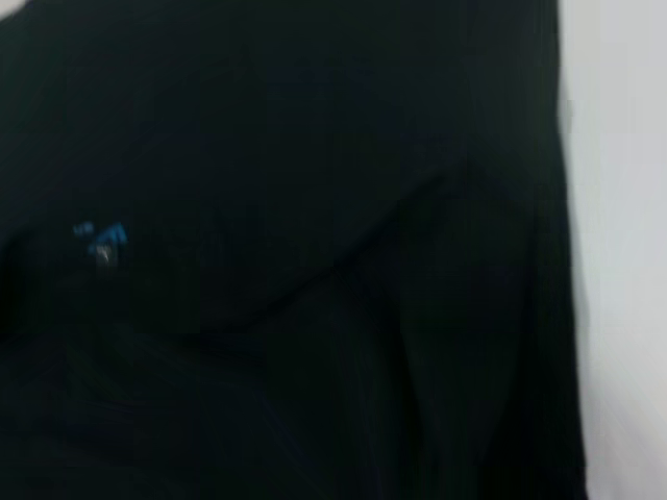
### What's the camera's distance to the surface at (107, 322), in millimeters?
367mm

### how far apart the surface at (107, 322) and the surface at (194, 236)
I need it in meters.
0.072m

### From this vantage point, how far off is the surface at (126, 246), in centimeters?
38.4cm

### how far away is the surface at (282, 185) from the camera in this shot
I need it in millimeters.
336mm

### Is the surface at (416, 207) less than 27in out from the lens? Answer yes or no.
yes

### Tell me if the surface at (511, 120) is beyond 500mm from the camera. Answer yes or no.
no

